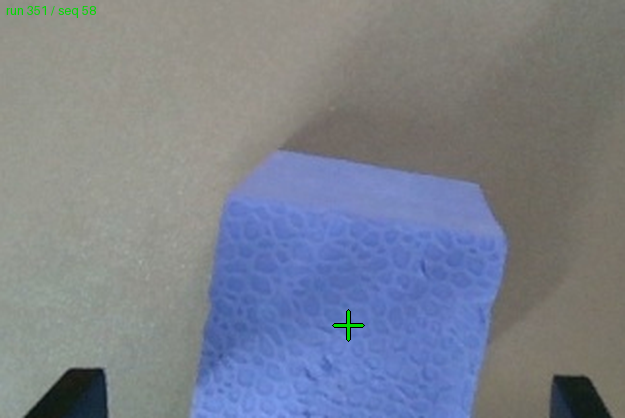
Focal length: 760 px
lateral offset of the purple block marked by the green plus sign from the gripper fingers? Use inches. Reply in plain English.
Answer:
Looks like 0.2in right.
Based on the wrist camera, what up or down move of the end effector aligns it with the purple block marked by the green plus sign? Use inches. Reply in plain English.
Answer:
Looks like 0.9in up.
